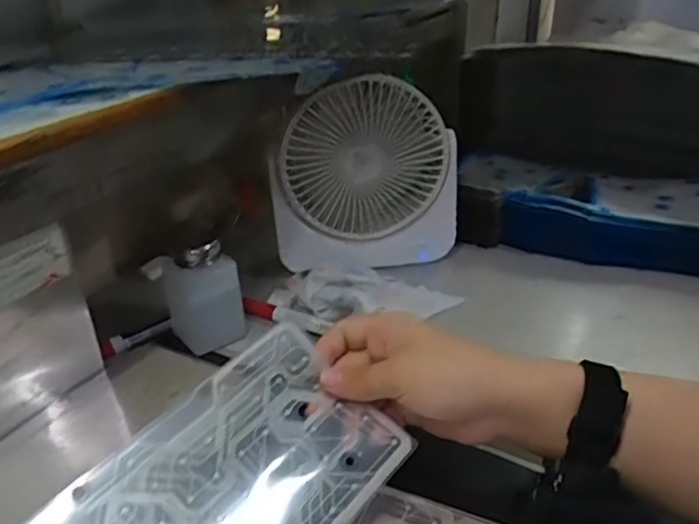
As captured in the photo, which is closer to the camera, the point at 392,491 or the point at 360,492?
the point at 360,492

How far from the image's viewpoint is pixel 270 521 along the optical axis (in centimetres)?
34.4

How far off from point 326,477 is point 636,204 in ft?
1.649

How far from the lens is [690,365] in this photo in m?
0.575

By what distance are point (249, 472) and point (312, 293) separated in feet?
0.832

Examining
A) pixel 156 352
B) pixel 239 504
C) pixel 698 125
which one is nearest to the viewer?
pixel 239 504

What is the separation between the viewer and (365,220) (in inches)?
25.10

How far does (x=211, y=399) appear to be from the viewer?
1.221 feet

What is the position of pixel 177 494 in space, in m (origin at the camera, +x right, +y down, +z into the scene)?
(-0.096, 0.131, 0.341)

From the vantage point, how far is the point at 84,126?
1.000ft

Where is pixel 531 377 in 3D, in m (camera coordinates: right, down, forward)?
(0.109, 0.069, 0.363)

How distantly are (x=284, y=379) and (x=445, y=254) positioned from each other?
1.066 feet

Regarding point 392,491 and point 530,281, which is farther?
point 530,281

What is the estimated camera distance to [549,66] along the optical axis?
73.2cm

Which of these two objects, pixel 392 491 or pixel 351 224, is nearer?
pixel 392 491

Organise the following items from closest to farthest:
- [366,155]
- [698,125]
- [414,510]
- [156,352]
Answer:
[414,510]
[156,352]
[366,155]
[698,125]

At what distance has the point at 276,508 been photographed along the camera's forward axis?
34.9 centimetres

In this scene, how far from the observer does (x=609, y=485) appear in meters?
0.352

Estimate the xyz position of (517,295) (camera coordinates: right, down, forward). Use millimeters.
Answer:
(173, 34, 623)

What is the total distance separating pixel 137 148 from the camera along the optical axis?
346 mm

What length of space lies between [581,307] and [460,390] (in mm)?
290

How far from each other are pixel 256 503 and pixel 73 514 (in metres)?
0.097

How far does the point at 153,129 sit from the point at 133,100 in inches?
1.10
